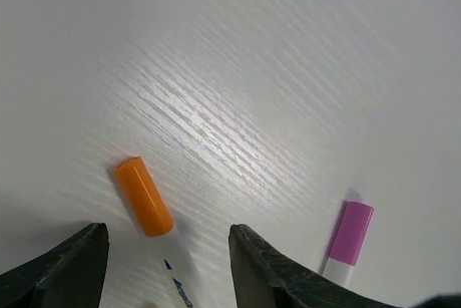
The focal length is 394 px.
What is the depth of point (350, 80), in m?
0.192
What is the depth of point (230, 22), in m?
0.164
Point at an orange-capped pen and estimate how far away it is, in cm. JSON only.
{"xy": [143, 197], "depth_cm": 15.0}
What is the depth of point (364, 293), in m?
0.209
